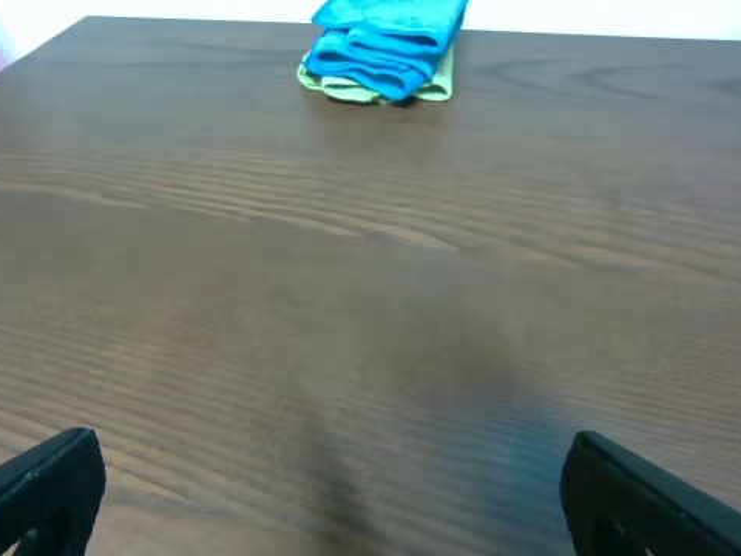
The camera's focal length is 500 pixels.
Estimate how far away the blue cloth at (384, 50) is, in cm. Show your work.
Physical size: about 11.4 cm
Opposite edges: (312, 50), (446, 50)
Apparent size = 446 - 312 = 134 px
Distance = focal length * physical size / apparent size = 500 * 11.4 / 134 = 42.5 cm
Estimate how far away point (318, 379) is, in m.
0.256
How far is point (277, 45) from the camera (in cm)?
54.4
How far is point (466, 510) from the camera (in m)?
0.208
